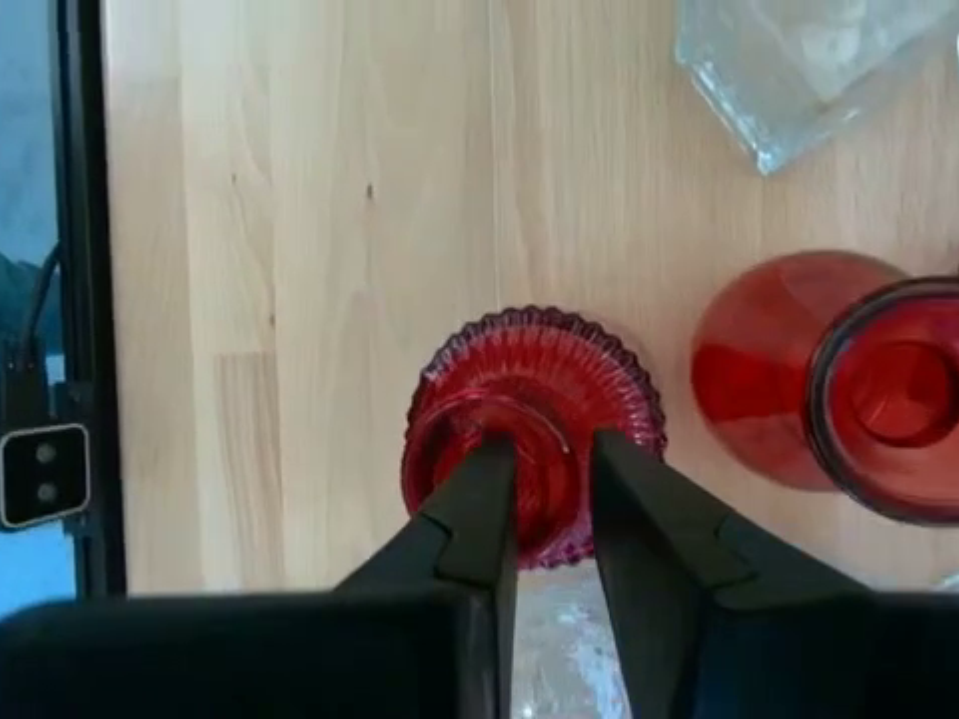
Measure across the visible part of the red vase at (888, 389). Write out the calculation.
True size ≈ 3.9 cm
Endpoints: (861, 502), (914, 281)
Size in the image = √((914 − 861)² + (502 − 281)²) = 227 px
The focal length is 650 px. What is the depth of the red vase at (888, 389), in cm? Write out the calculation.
Depth = focal length × true size ÷ size in the image = 650 × 3.9 ÷ 227 = 11.2 cm
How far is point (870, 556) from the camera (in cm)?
20.4
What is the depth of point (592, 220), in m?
0.227
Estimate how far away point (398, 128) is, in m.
0.281
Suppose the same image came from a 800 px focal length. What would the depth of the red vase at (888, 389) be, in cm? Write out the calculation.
Depth = focal length × true size ÷ size in the image = 800 × 3.9 ÷ 227 = 13.7 cm
